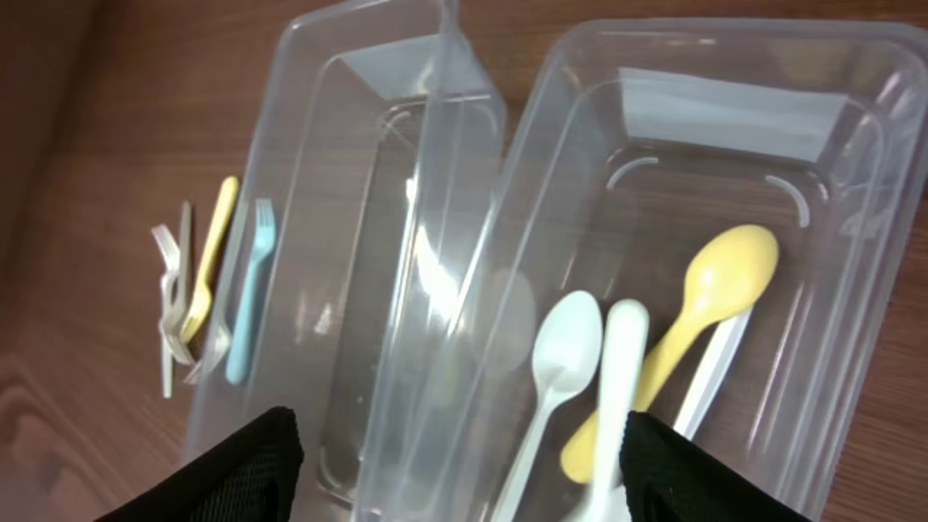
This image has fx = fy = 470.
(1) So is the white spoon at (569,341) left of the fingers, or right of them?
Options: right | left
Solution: right
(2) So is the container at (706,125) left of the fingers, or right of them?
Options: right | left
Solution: right
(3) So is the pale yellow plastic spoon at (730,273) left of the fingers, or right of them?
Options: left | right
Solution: right
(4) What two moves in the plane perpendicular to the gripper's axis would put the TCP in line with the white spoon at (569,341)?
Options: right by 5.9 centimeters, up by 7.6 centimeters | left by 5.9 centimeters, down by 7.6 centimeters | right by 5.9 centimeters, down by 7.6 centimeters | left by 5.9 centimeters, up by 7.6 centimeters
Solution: right by 5.9 centimeters, down by 7.6 centimeters
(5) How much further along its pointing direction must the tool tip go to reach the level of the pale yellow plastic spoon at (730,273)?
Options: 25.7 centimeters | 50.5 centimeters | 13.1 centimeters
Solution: 13.1 centimeters
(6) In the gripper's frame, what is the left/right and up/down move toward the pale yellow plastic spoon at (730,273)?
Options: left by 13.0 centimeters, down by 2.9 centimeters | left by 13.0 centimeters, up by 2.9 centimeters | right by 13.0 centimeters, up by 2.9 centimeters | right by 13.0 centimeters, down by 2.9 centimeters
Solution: right by 13.0 centimeters, down by 2.9 centimeters
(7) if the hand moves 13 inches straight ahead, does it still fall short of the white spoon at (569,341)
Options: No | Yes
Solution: No
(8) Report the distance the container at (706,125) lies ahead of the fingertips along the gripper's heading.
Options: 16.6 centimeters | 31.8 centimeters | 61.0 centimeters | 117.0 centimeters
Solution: 16.6 centimeters
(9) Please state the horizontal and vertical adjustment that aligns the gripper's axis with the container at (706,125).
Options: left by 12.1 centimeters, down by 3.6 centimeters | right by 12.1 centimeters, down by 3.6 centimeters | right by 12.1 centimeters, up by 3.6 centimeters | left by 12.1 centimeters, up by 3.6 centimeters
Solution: right by 12.1 centimeters, up by 3.6 centimeters
